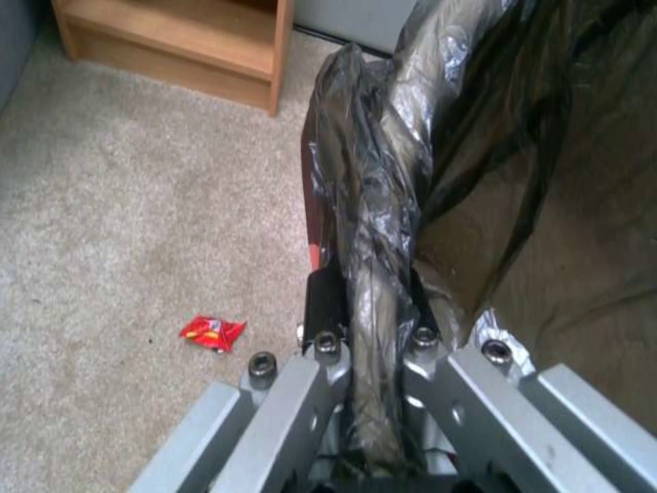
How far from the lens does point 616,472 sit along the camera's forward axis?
6.7 cm

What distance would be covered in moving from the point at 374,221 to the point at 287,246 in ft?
1.439

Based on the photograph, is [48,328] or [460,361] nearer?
[460,361]

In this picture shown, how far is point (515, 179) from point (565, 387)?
0.477 feet

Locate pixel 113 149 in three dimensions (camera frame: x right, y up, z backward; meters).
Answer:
(-0.359, 0.127, -0.564)

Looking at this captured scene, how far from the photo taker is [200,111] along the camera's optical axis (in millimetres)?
659

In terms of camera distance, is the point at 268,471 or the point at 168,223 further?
the point at 168,223

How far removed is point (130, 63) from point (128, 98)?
0.070 metres

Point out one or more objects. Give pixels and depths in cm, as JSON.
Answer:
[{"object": "small red wrapper", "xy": [213, 331], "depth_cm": 43.6}, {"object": "dark bag liner", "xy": [374, 273], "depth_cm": 11.0}]

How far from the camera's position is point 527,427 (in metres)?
0.069

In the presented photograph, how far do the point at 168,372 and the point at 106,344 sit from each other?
81 mm

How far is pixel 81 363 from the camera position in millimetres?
395

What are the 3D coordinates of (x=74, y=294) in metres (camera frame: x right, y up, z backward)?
(-0.328, -0.044, -0.432)

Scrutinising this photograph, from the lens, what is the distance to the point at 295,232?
56.2 centimetres

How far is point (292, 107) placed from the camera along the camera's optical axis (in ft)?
2.395

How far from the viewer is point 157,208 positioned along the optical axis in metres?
0.526

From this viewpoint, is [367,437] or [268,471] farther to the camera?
[367,437]

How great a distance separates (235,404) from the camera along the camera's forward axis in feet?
0.284
